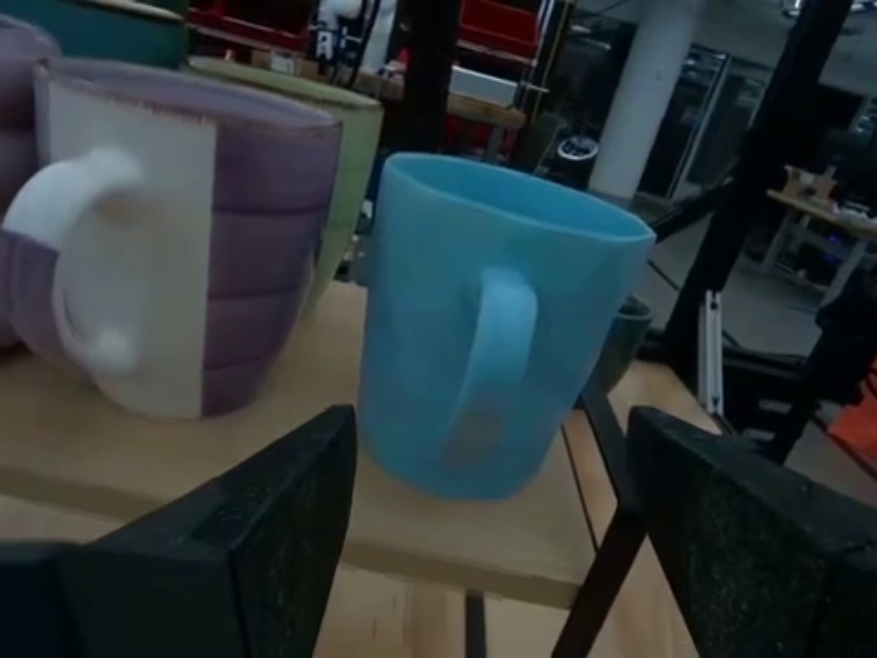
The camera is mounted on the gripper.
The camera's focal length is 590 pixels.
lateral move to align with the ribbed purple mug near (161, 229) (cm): 9 to the left
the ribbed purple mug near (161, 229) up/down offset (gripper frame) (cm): 3 up
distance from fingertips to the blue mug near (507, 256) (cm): 6
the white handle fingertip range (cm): 11
